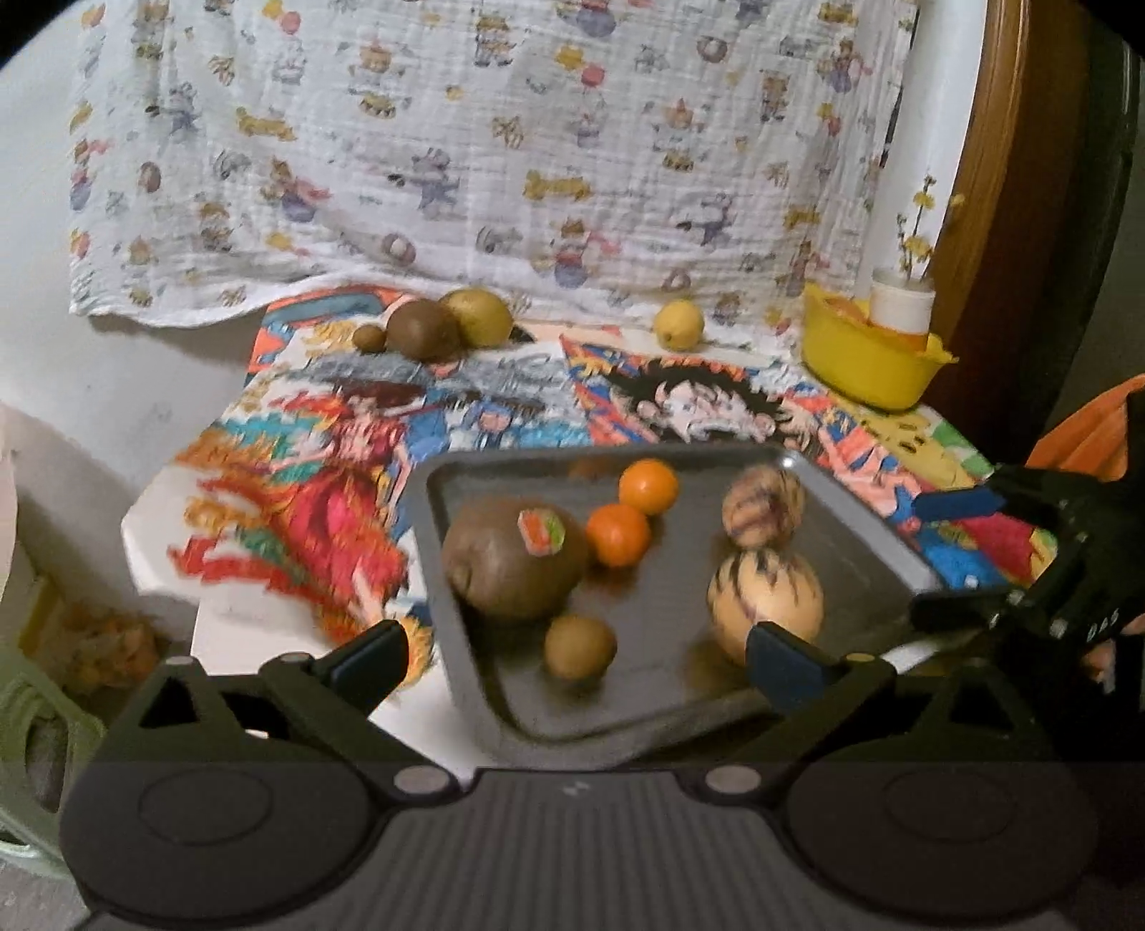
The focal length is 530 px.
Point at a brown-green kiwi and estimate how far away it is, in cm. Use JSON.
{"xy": [514, 557], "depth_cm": 20.7}
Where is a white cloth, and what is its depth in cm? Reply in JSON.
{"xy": [590, 160], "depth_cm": 46.4}
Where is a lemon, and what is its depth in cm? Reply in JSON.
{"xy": [678, 324], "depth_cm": 54.8}
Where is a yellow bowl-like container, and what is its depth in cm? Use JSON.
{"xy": [852, 357], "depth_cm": 53.5}
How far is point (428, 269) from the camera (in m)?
0.50
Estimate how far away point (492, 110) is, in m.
0.41
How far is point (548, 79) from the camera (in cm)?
39.8
